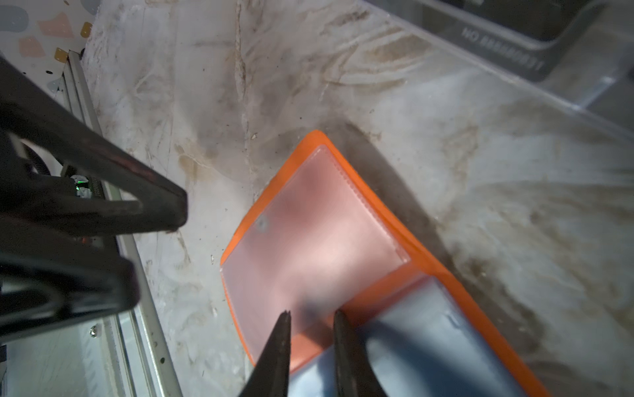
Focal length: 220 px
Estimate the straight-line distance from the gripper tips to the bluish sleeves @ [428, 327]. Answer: 1.8 in
